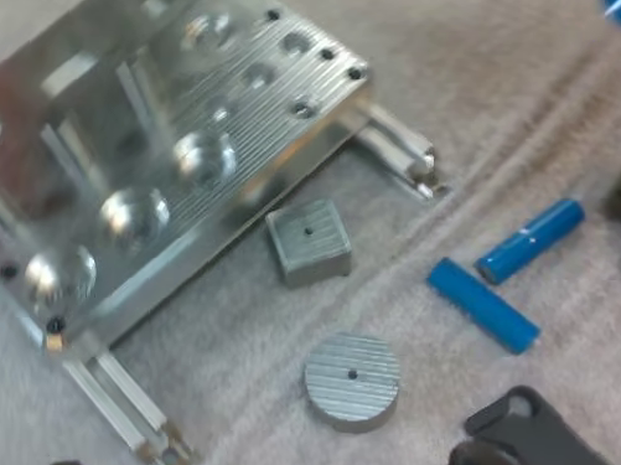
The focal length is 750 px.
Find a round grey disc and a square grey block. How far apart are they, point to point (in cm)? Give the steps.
Round grey disc: pixel (352, 382), depth ≈ 39.4 cm
Square grey block: pixel (309, 242), depth ≈ 43.0 cm
Offset in the image plane ≈ 7.7 cm
Depth offset = 43.0 - 39.4 = 3.6 cm
Straight-line distance = √(offset in the image plane² + depth offset²) = √(7.7² + 3.6²) = 8.5 cm
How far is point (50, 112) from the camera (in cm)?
40.5
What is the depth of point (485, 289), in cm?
42.1
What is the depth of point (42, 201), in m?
0.43
